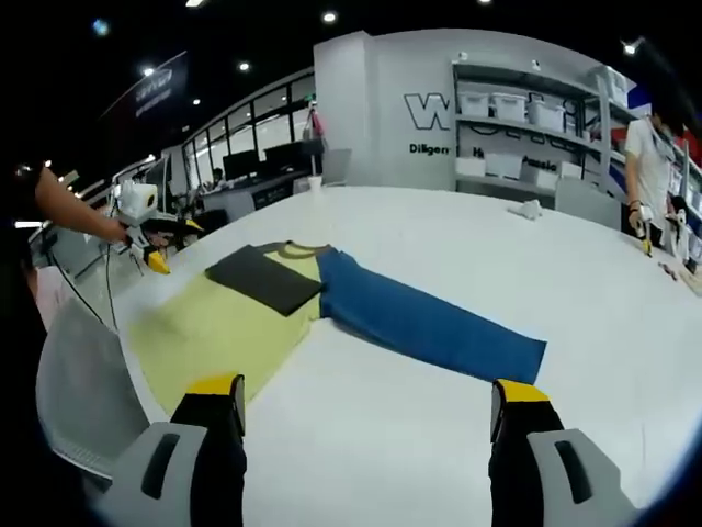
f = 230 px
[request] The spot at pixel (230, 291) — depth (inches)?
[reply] Approximately 15.4 in
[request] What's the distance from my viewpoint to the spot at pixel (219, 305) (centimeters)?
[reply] Approximately 35.4 cm
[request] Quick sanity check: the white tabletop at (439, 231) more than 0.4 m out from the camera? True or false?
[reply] True
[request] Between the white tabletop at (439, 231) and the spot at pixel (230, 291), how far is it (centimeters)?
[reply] Approximately 49.8 cm
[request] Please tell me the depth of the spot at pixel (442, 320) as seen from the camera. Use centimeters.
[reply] Approximately 29.4 cm
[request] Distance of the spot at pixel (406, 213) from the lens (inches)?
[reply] Approximately 27.7 in
